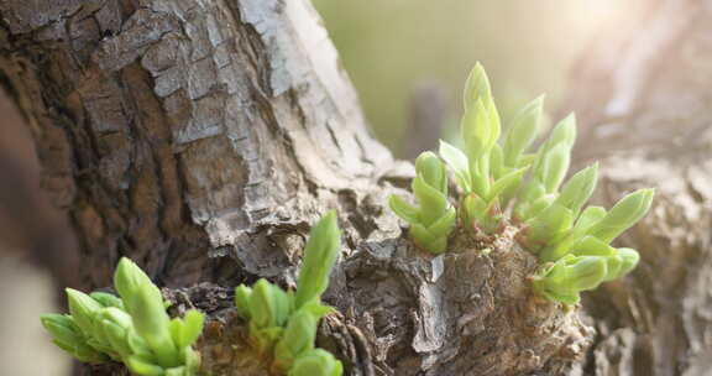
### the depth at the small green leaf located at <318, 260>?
The depth of the small green leaf located at <318, 260> is 181 millimetres.

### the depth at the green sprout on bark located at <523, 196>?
The photo places the green sprout on bark located at <523, 196> at a depth of 219 millimetres.

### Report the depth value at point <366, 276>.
From the lens, point <366, 276> is about 209 millimetres away.

